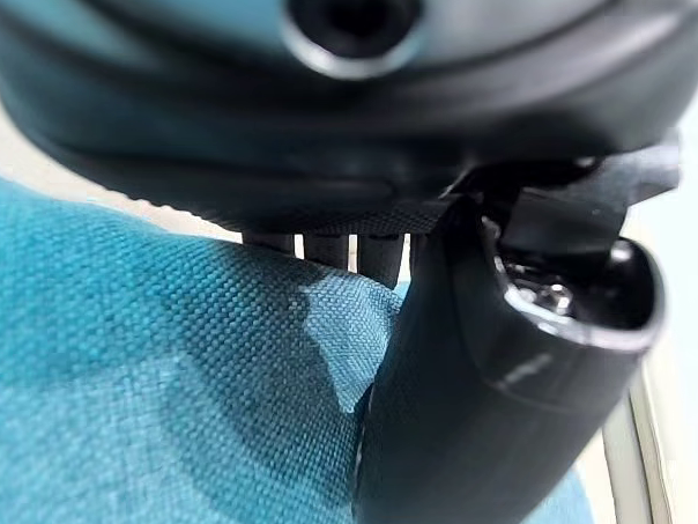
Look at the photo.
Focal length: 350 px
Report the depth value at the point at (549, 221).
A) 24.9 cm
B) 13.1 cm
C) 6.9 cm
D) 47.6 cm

C)

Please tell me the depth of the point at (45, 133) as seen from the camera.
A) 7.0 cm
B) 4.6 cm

A)

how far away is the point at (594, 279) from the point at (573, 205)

1.7 cm

